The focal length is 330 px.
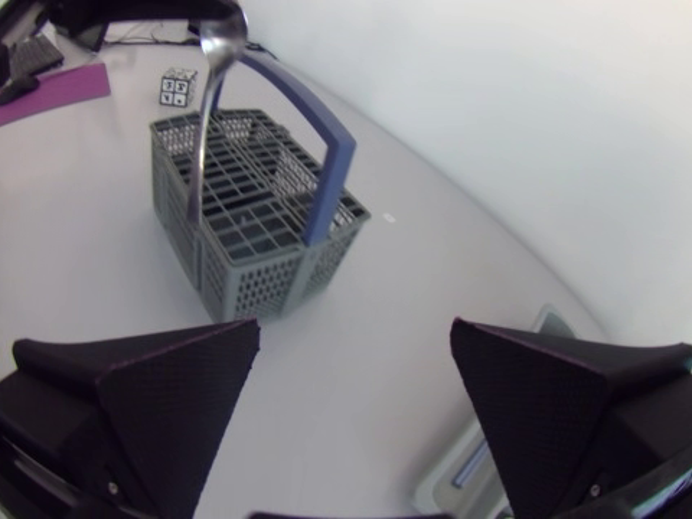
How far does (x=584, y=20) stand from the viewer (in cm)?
36.7

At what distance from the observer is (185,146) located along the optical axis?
0.29 metres

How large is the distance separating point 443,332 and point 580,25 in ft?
2.04

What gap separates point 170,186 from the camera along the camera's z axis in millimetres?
281

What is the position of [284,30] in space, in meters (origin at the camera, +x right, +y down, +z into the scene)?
(-0.203, -0.722, 0.846)

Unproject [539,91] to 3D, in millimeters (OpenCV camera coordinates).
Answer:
(381, -329, 502)

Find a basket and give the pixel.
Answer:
[261, 277]

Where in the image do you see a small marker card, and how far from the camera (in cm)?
[178,87], 50.6 cm

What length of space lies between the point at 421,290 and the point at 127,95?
681 mm

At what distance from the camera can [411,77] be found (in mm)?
672

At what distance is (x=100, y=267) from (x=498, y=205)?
0.73m

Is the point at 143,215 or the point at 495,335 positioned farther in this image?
the point at 143,215

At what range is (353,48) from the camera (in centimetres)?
72.9

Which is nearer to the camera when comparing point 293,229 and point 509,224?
point 293,229

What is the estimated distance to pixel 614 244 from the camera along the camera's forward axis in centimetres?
50.9

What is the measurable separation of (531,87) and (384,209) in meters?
0.40

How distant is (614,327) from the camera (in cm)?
55.7

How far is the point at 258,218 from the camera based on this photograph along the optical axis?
0.27 m

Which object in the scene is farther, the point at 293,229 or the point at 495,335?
the point at 293,229
